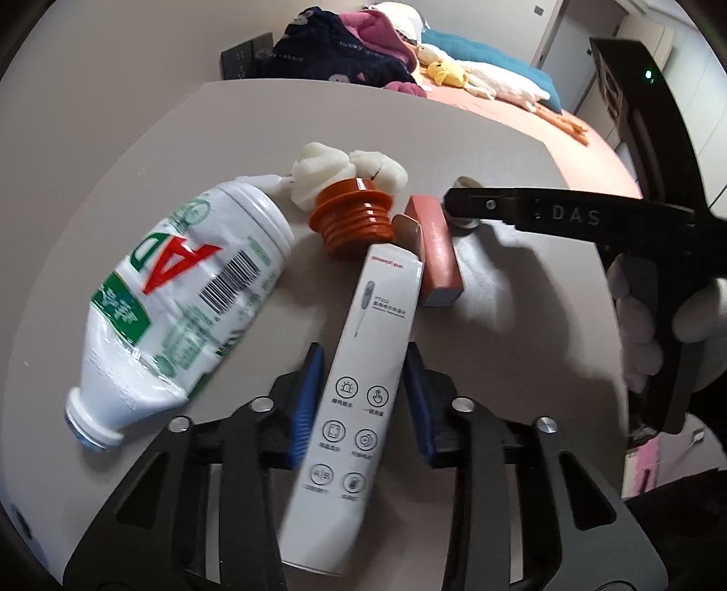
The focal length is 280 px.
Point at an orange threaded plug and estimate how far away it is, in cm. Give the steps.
Pixel: (355, 223)
Edges: (321, 236), (391, 195)
Span in pixels = sqrt((391 - 321)**2 + (236 - 195)**2) = 81 px
Physical span ~ 3.9 cm
Depth = focal length * physical span / span in pixels = 280 * 3.9 / 81 = 13.5 cm
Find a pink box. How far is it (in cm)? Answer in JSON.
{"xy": [436, 246], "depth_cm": 14.3}
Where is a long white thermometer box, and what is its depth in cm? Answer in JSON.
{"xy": [359, 387], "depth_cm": 9.6}
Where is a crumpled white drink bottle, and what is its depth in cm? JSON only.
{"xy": [182, 296], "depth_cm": 9.7}
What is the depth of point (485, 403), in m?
0.125
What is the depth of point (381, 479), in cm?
10.3
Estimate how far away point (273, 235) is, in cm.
10.9
